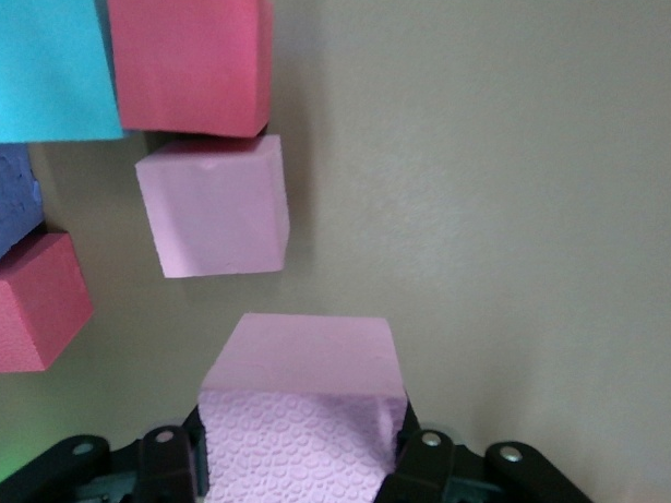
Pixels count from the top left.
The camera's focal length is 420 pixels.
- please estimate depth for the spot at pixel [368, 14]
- 22.2 centimeters.
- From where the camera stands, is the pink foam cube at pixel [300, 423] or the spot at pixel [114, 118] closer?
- The pink foam cube at pixel [300, 423].
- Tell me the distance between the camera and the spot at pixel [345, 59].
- 23.0 centimeters.
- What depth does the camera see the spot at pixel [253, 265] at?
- 21.4 centimeters.
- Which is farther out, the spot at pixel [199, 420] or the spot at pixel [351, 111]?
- The spot at pixel [351, 111].
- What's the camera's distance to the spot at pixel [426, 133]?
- 24.9 centimeters.
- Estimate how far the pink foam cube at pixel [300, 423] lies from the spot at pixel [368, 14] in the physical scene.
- 20.3 centimeters.
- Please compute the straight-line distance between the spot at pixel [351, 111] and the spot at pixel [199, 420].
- 18.2 centimeters.
